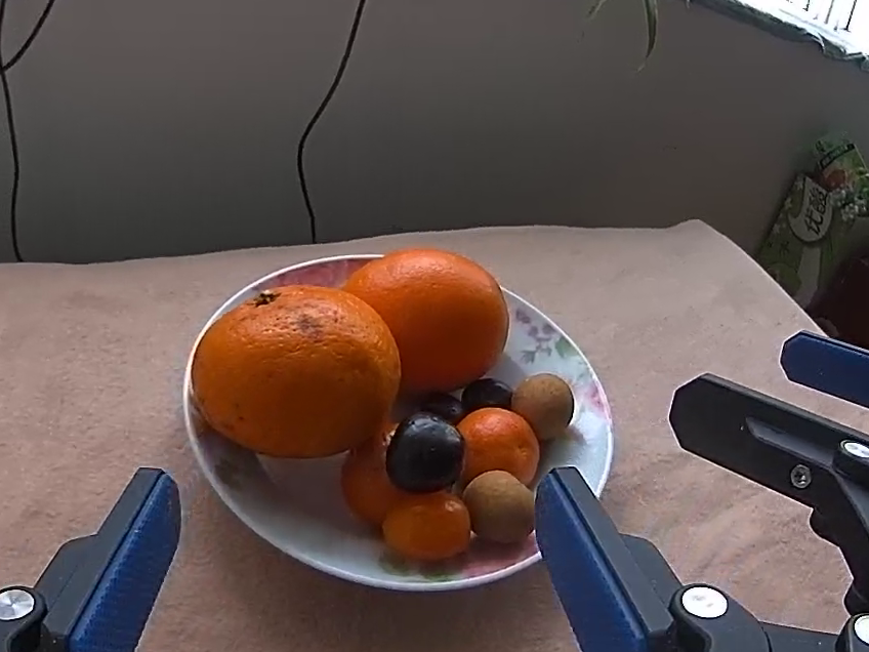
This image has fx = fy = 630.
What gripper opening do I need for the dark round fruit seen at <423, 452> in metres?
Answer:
Approx. 0.025 meters
